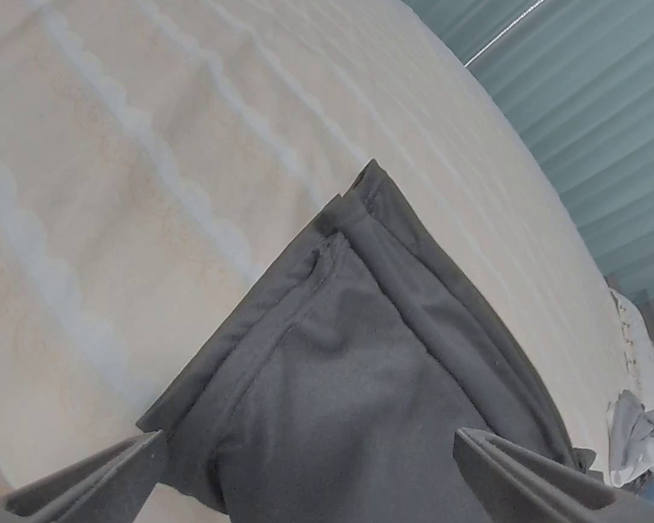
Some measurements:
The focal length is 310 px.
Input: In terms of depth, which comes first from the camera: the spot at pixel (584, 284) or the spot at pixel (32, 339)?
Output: the spot at pixel (32, 339)
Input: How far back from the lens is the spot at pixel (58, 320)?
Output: 9.2 centimeters
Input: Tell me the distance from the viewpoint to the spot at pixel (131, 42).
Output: 16.6 centimeters
